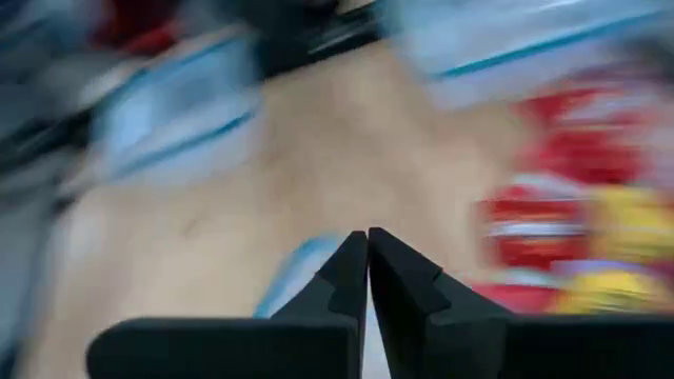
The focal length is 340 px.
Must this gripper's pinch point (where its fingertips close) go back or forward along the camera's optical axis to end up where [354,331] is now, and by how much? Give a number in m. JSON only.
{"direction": "back", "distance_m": 0.074}

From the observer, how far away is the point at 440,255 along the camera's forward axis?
0.31 m

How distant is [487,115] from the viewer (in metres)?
0.38

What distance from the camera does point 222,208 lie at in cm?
38.7

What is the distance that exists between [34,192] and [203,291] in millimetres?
325

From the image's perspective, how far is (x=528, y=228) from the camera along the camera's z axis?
29.5 centimetres

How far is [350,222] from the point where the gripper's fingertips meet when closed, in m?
0.23

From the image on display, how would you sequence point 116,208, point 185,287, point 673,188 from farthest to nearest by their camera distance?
point 116,208 → point 185,287 → point 673,188

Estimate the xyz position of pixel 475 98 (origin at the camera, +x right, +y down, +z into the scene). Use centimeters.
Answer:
(16.1, -10.5, 39.3)

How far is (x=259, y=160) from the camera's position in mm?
414

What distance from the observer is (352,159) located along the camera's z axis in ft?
1.26

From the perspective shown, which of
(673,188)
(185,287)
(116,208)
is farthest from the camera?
(116,208)

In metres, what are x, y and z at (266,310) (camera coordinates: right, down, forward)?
(-0.063, 0.110, 0.313)

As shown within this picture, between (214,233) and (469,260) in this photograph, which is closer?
(469,260)

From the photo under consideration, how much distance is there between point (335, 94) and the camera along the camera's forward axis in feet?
1.48

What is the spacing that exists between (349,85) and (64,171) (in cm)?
41.4

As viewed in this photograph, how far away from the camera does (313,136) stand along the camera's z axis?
417 millimetres

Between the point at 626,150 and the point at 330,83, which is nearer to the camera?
the point at 626,150

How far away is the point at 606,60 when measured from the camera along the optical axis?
0.35 metres

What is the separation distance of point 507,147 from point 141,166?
445 millimetres

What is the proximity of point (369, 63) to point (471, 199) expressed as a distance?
24.4cm

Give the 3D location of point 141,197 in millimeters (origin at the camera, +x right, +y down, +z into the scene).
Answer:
(-242, 10, 424)

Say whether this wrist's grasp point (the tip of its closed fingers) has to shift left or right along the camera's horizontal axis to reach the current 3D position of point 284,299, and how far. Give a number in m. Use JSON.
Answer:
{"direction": "left", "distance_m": 0.057}

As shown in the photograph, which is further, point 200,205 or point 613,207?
point 200,205

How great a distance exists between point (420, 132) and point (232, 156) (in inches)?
9.08

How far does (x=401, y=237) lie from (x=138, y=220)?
30.9cm

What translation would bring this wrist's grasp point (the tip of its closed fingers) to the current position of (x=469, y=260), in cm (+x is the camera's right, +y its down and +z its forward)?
(10.6, 4.4, 18.9)
